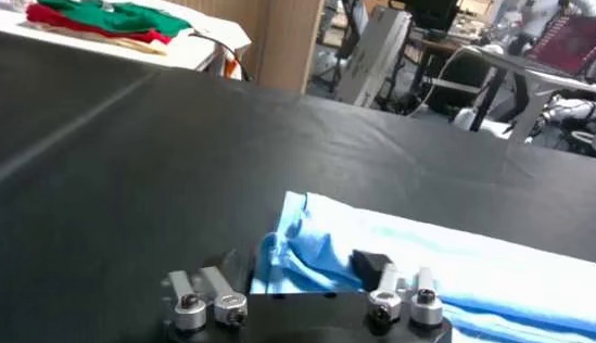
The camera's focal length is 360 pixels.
Which one's further back, the point at (279,237) or the point at (454,139)?
Answer: point at (454,139)
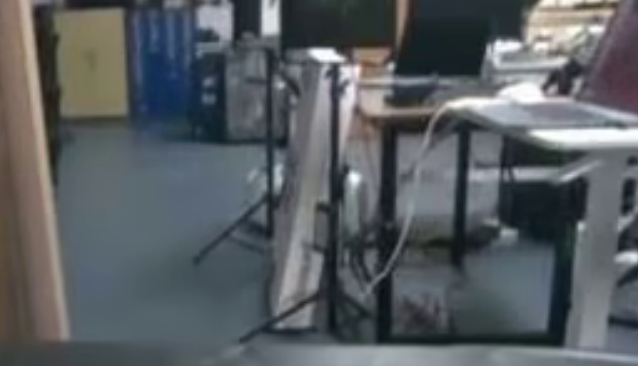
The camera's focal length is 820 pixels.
Which one's further back, the point at (100,255) or the point at (36,227)?
Answer: point at (100,255)
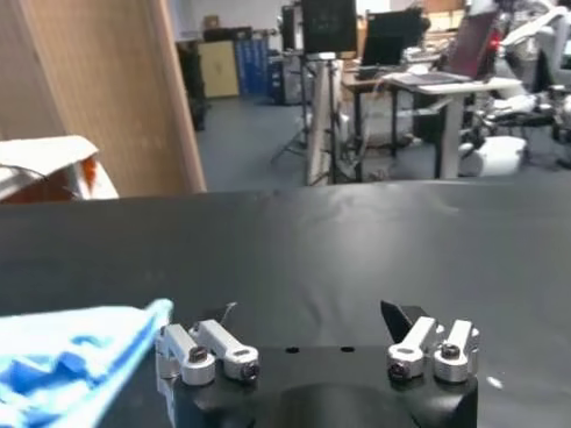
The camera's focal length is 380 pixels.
Which one's further back, the point at (272,326) or the point at (387,132)?
Answer: point at (387,132)
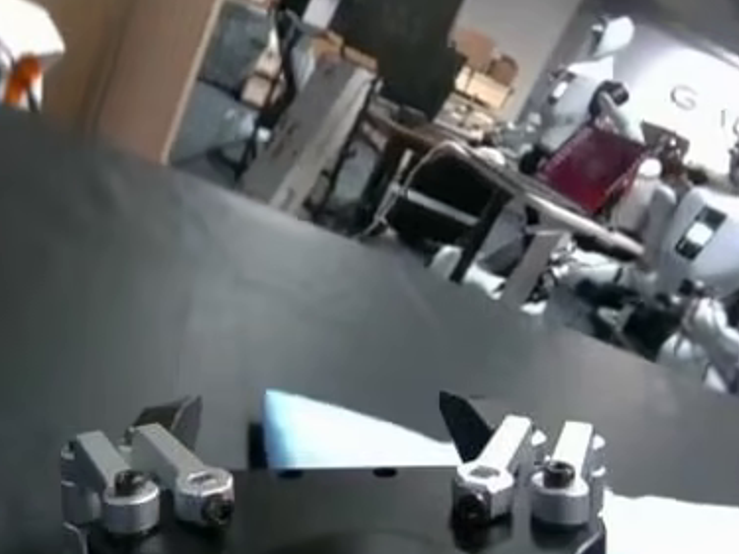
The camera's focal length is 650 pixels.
Which one's further back, the point at (580,6) or the point at (517,401)?
Answer: point at (580,6)
